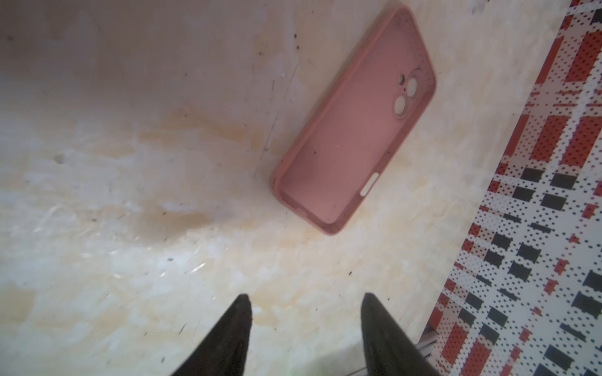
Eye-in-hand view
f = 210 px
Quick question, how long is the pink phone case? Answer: 155 millimetres end to end.
